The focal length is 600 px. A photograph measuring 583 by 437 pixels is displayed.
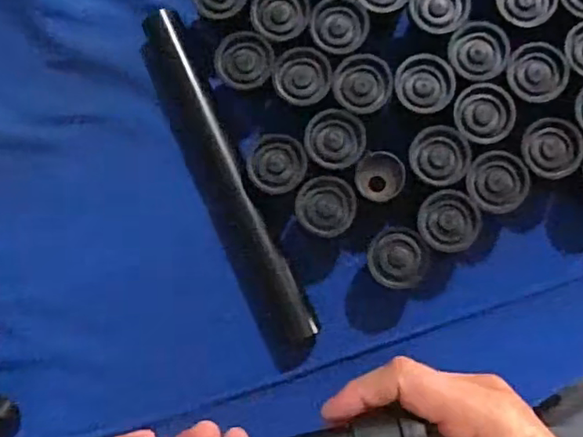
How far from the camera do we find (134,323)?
393 millimetres

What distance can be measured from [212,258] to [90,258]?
8.1cm

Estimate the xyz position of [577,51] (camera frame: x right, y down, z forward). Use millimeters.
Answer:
(167, -97, 345)

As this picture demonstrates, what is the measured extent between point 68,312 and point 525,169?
0.974 ft

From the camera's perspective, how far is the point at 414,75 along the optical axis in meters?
0.35

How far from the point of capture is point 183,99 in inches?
15.11

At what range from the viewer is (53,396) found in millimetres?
385

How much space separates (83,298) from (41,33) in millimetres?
177

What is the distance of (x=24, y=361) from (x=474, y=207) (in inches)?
11.59

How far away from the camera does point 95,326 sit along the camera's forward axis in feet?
1.29

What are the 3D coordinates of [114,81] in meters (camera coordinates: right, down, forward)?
(-0.115, -0.089, 0.400)

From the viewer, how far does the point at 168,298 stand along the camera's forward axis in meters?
0.39

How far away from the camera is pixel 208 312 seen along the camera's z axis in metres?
0.39

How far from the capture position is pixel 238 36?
0.36 meters

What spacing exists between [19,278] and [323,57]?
238 millimetres

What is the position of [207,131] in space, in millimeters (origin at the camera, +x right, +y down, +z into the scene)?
(-51, -54, 375)

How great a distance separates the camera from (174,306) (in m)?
0.39
